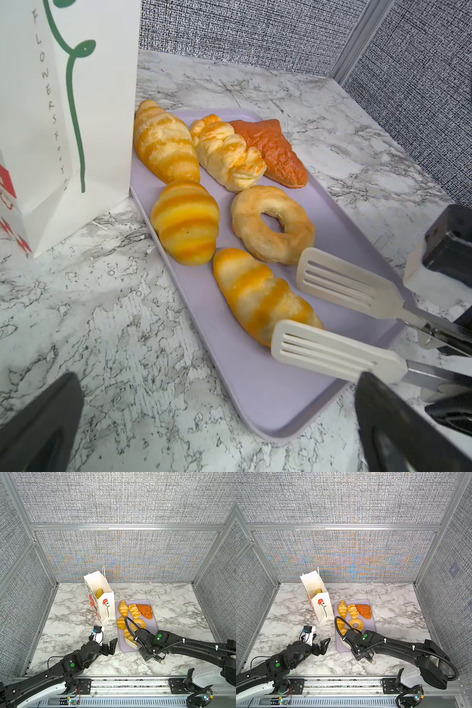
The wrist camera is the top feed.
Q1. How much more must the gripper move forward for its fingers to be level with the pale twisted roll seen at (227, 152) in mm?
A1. 281 mm.

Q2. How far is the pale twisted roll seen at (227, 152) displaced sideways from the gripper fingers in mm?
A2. 19 mm to the right.

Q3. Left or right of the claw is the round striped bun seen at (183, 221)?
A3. Left.

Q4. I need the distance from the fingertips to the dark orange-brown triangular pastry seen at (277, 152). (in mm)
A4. 334 mm.

